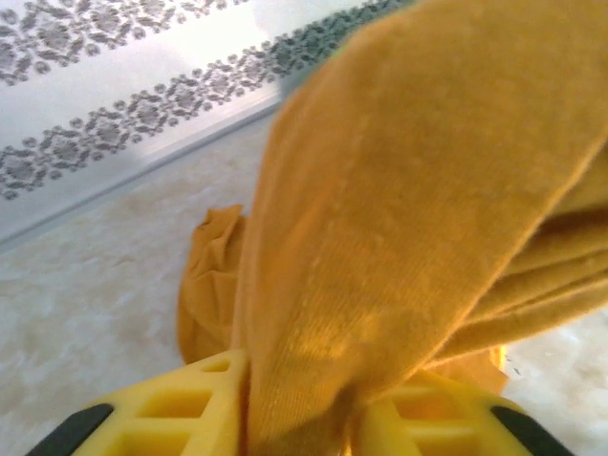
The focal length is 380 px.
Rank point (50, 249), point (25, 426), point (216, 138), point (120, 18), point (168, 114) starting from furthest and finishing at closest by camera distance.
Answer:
point (216, 138), point (168, 114), point (50, 249), point (120, 18), point (25, 426)

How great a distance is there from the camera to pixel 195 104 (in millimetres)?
573

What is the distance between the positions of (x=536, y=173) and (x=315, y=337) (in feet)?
0.146

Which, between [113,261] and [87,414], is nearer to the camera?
[87,414]

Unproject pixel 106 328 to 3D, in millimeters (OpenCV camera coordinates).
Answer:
(-221, 113, 414)

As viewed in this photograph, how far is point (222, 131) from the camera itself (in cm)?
61.4

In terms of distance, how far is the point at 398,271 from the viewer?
6.3 centimetres

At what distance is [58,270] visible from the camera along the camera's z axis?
1.523 ft

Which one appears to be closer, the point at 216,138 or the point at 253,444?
the point at 253,444

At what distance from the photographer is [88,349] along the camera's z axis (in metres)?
0.400

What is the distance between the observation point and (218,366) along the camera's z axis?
0.081m

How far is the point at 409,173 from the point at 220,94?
1.913 ft

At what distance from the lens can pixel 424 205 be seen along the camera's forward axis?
6.2cm

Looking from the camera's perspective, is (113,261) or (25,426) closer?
(25,426)

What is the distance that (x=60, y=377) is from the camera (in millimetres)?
383

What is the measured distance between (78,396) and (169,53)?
1.411 feet

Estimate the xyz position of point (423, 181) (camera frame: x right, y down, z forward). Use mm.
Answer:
(19, -8, 62)

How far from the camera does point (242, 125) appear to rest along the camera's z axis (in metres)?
0.626

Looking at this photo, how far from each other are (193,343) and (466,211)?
375 mm

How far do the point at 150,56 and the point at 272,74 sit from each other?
0.203 m

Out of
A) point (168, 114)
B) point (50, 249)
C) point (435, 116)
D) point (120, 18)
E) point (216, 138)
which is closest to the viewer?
point (435, 116)

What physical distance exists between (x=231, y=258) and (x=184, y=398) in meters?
0.364

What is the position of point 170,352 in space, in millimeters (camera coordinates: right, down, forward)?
(-142, 132, 395)
